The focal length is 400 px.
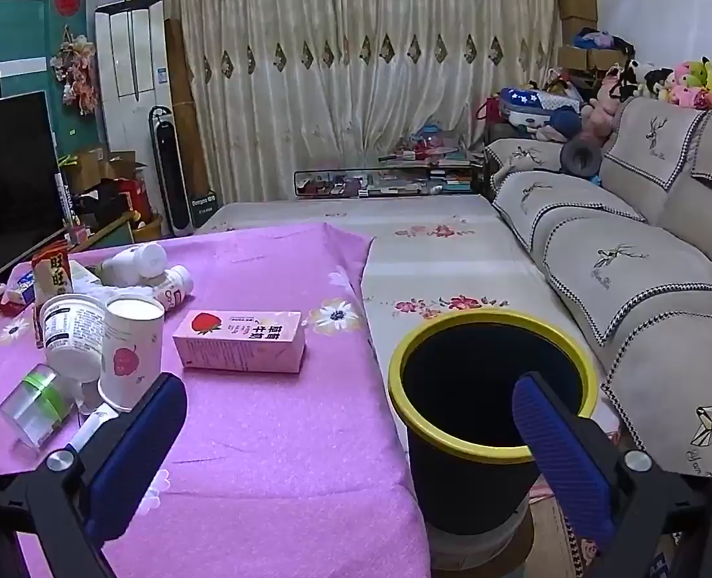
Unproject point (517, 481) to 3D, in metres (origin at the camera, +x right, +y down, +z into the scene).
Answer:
(0.178, 0.215, 0.377)

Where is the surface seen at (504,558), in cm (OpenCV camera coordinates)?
(23.5, 42.9, 48.8)

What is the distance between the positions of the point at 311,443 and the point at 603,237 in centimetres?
125.3

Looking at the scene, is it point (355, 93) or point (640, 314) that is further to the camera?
point (355, 93)

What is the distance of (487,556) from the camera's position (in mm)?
478

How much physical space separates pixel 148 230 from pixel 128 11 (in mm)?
1593

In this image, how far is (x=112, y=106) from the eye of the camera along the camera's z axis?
2153 mm

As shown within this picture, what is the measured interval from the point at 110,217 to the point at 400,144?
82.57 inches

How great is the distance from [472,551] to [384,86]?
9.469 feet

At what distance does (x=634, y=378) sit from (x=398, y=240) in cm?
136.6

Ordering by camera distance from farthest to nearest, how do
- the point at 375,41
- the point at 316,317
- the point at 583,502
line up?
the point at 375,41 > the point at 316,317 > the point at 583,502

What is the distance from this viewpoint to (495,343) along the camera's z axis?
19.84 inches

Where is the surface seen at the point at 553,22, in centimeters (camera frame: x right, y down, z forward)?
(149.7, -195.7, 219.3)

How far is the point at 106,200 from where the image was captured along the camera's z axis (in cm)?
199.5

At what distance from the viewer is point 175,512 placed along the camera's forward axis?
0.761 ft

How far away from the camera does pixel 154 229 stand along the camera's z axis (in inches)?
94.48

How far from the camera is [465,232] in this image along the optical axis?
2.001 metres

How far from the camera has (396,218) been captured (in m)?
2.238

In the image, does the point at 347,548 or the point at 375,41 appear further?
the point at 375,41

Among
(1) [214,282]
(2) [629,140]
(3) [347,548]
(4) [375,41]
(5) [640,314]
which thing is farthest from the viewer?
(4) [375,41]

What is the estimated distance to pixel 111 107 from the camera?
215.6 cm

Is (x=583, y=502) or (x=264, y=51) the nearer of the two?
(x=583, y=502)

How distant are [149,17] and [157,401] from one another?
3038 millimetres
